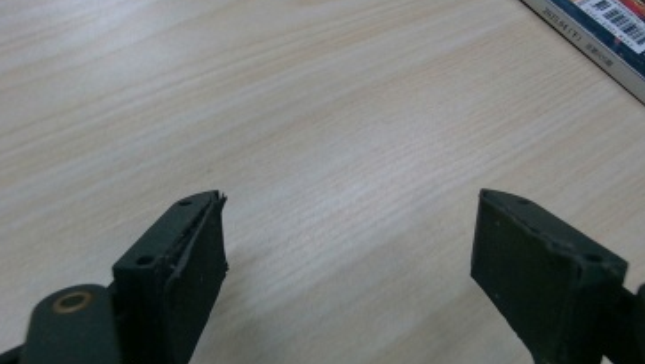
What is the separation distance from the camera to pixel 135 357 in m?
0.067

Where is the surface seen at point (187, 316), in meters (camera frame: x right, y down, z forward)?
(-0.026, 0.026, 0.072)

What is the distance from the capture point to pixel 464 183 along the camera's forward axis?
13.6 cm

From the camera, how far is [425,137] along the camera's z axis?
144 mm

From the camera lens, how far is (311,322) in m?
0.110

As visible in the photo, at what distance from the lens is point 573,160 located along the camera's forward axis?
0.144 metres

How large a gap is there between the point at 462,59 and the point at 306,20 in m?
0.069

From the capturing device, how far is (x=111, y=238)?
11.6 cm

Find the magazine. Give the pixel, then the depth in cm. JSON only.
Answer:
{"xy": [619, 27], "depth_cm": 16.7}

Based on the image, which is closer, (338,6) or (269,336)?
(269,336)

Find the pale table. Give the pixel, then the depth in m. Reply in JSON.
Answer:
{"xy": [299, 107], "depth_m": 0.145}

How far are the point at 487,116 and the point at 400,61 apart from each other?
0.041 m

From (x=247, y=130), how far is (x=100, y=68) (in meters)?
0.063

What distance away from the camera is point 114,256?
4.47 inches

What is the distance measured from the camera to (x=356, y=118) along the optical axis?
5.71 inches

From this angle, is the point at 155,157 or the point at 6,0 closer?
the point at 155,157

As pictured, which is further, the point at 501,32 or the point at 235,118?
the point at 501,32

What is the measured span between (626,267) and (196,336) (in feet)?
0.258

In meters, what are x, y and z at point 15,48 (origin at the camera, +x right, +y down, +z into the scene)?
(-0.117, -0.051, 0.146)
